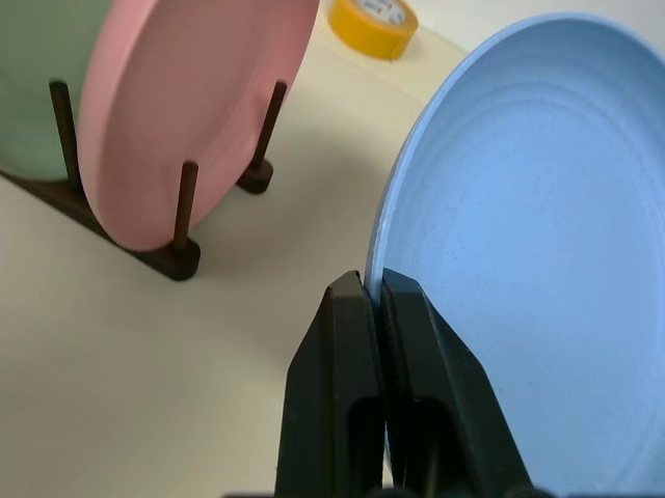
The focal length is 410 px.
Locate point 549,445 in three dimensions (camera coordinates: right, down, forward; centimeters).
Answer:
(7.5, 6.6, 13.8)

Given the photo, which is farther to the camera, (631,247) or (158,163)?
(158,163)

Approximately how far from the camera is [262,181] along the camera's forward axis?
0.323m

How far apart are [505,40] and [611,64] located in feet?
0.182

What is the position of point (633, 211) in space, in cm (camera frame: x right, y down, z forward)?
(12.4, -1.6, 16.5)

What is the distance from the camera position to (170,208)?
0.238 m

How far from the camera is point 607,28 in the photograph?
132 mm

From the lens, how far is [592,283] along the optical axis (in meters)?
0.152

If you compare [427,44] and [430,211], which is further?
[427,44]

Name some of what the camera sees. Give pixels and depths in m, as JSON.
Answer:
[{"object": "blue plate", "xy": [521, 249], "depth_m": 0.140}]

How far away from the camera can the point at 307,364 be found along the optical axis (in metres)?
0.069

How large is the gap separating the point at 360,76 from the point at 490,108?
379mm

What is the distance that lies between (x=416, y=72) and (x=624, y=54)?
1.392 ft

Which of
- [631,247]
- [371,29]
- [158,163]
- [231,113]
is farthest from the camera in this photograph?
[371,29]

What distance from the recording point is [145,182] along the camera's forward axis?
210mm

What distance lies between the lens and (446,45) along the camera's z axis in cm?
58.9

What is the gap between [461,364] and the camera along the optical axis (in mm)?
69
